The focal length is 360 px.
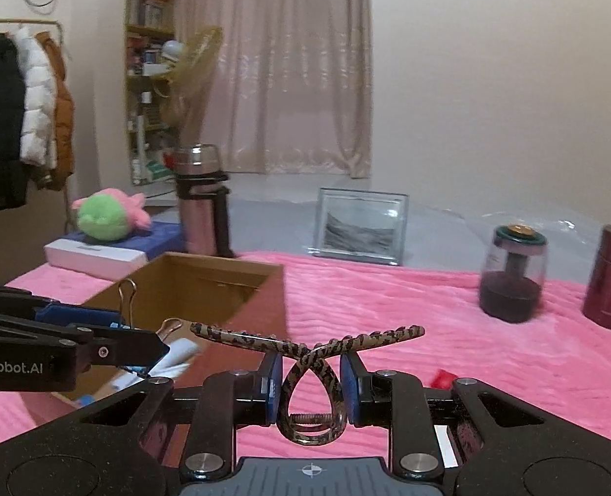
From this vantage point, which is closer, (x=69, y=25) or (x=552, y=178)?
(x=552, y=178)

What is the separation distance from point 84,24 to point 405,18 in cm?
164.0

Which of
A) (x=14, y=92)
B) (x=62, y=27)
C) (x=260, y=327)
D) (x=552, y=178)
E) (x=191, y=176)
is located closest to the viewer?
(x=260, y=327)

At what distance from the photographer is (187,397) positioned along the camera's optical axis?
0.085m

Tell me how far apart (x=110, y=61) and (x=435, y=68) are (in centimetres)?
170.1

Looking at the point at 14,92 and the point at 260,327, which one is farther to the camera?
the point at 14,92

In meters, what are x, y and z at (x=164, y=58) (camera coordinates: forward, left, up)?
(1.713, 0.763, 1.045)

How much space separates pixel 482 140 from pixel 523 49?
1.356 ft

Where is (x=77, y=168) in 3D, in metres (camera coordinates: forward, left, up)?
(1.637, 1.192, 0.435)

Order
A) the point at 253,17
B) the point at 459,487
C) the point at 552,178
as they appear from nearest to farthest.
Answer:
the point at 459,487 → the point at 552,178 → the point at 253,17

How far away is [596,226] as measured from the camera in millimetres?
1099

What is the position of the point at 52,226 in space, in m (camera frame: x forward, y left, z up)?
(1.527, 1.263, 0.123)

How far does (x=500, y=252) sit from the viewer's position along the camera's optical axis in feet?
1.894

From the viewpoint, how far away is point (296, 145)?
216.0 cm

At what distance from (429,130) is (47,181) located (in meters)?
1.474

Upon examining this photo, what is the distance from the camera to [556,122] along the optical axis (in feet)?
3.559

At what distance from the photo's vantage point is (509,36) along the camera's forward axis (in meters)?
1.044

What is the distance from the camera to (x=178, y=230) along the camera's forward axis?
3.056 ft

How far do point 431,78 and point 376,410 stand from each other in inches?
53.37

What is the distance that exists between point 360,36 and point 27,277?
1.957 meters

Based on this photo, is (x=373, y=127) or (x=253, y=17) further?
(x=253, y=17)

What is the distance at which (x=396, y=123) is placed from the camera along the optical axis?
1276 mm

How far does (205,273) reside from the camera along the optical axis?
552 mm
